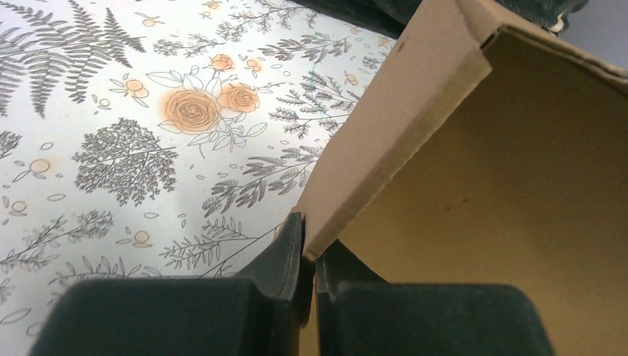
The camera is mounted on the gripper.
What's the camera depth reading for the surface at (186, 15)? ~27.7 centimeters
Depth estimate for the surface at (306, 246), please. ~10.1 centimeters
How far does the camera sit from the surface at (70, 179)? ~19.0 centimeters
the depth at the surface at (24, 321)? ~15.6 centimeters
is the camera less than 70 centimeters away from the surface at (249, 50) Yep
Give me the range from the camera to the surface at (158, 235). ~19.4 centimeters
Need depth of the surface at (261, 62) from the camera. ~28.6 centimeters
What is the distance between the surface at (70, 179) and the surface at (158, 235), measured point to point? ~6.2 centimeters
